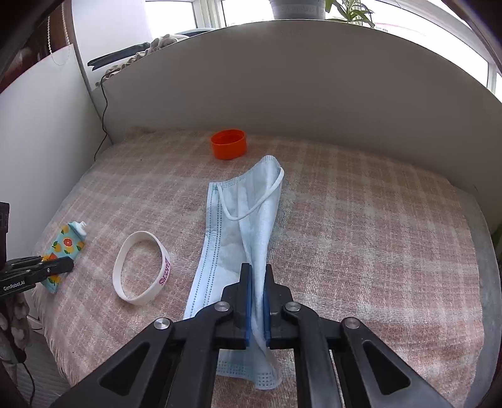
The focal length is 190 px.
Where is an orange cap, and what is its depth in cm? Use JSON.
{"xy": [228, 144], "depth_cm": 22.6}
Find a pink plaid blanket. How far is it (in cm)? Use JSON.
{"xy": [376, 235], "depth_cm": 14.9}
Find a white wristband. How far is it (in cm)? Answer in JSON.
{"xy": [141, 267], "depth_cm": 15.4}
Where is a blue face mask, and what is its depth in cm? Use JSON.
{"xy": [241, 219], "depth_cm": 15.1}
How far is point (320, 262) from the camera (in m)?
0.143
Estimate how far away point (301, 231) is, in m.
0.162
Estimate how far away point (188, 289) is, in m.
0.139
